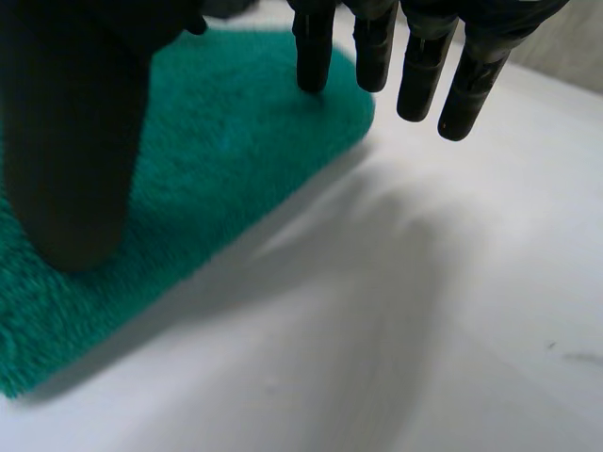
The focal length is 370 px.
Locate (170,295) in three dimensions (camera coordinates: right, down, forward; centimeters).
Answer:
(-4.8, 2.7, 13.8)

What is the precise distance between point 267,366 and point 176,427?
32 millimetres

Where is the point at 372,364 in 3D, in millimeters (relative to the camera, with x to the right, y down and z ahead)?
(26, 50, 130)

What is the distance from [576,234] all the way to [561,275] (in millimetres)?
48

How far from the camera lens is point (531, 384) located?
5.28 inches

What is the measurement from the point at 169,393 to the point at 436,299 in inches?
4.35

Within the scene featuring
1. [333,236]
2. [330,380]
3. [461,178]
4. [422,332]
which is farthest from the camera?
[461,178]

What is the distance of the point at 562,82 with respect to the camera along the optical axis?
53.1 centimetres

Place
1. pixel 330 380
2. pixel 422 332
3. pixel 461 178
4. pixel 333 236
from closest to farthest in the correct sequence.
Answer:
pixel 330 380 → pixel 422 332 → pixel 333 236 → pixel 461 178

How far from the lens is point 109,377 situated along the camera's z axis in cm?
11.1

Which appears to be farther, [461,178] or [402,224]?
[461,178]

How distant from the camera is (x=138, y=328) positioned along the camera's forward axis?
126mm

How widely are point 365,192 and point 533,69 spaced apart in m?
0.52

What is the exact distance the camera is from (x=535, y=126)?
1.140 feet

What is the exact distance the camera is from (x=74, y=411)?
0.336 feet

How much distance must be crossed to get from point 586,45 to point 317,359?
2.014ft

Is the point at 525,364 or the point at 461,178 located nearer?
the point at 525,364

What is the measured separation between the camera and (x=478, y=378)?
5.22 inches

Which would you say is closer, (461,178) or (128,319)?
(128,319)

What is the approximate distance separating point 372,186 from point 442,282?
0.236 ft

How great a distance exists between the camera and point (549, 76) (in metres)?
0.55

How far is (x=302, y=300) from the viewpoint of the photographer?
5.74 inches

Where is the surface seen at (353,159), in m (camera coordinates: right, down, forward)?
(0.035, -0.040, 0.237)
